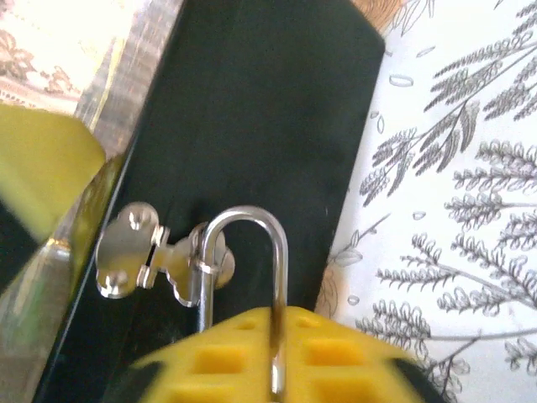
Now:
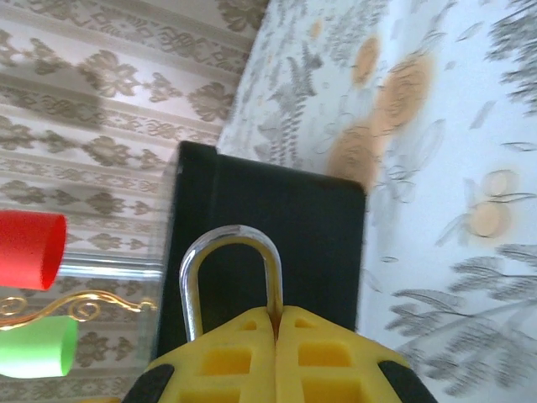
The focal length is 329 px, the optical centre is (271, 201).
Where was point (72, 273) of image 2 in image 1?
out of view
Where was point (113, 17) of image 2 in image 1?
out of view
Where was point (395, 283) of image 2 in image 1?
[436, 66]
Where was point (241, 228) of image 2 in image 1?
moved
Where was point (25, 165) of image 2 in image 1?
out of view
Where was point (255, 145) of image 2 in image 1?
hidden
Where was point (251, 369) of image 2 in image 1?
on the gripper
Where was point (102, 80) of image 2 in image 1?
out of view
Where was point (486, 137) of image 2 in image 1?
out of view
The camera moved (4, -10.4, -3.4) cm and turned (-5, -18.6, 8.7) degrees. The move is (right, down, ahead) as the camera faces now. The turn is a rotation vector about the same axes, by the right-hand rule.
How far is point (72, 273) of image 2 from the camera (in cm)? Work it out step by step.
Match in image 1: out of view, so can't triangulate
Estimated depth ≈ 74.0 cm
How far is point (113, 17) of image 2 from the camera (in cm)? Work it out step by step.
Match in image 1: out of view, so can't triangulate
Estimated depth ≈ 36.2 cm
